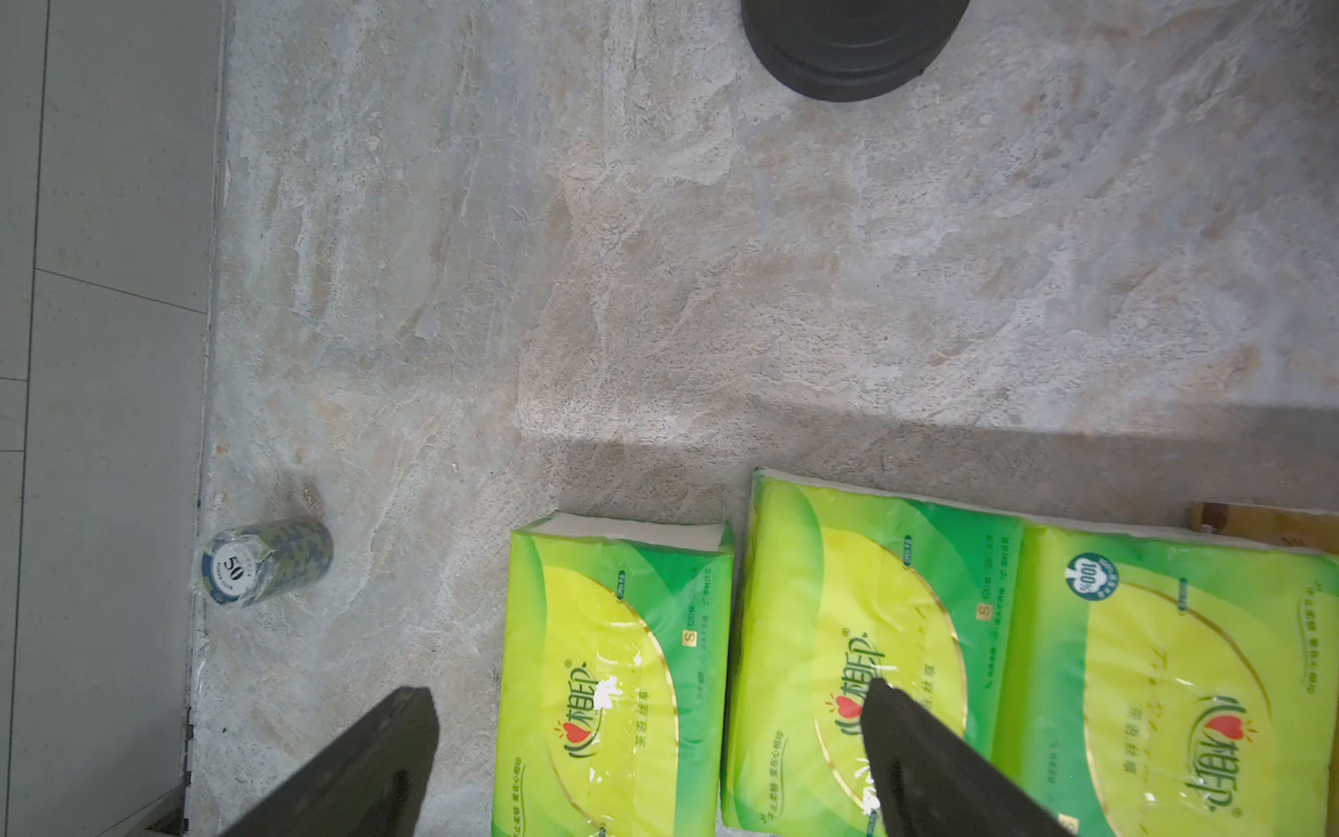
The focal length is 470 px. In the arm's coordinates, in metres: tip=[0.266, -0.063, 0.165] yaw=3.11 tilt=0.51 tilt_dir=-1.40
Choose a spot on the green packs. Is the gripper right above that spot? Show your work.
Green packs: at (617, 652)
Where the gripper would land: (677, 584)
Offset right in the picture ≈ -0.024 m
Offset up in the picture ≈ -0.025 m
Picture right, in the arm's axes = (cos(yaw), sin(yaw)) = (cos(3.11), sin(3.11)) = (-1.000, 0.032)
Picture up, in the arm's axes = (-sin(yaw), cos(yaw)) = (-0.032, -1.000)
Move = offset right * picture right + offset up * picture up = -0.024 * (-1.000, 0.032) + (-0.025) * (-0.032, -1.000) = (0.025, 0.024) m
Goal = tip + move = (0.266, -0.063) + (0.025, 0.024) = (0.291, -0.039) m
Length of the move = sqrt(0.025^2 + 0.024^2) = 0.035 m
Lined up (within 0.02 m)? 0.035 >= 0.02, so no
